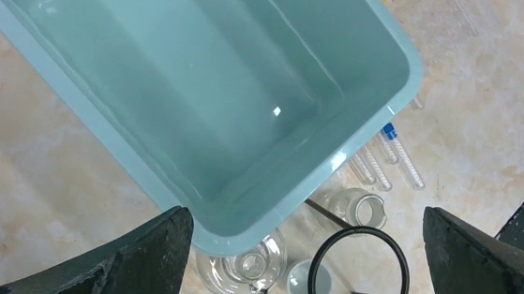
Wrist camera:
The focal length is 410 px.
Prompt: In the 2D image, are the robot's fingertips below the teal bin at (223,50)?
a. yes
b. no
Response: a

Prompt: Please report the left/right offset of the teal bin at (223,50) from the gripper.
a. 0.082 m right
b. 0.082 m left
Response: b

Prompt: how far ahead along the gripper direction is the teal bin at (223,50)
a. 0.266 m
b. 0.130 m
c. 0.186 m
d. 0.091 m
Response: a

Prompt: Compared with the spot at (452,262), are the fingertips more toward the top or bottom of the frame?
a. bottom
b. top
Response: b

